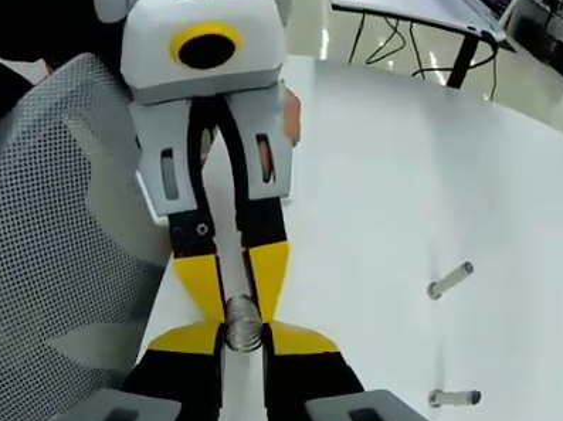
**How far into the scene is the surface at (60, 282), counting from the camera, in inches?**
6.9 inches

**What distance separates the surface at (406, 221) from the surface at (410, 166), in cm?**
8.0 centimeters

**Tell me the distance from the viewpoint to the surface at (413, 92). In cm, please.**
42.2 centimeters

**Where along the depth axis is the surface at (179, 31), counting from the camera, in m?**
0.089 meters

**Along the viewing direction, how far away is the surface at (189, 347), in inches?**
3.5 inches

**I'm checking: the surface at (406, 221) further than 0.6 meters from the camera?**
nope

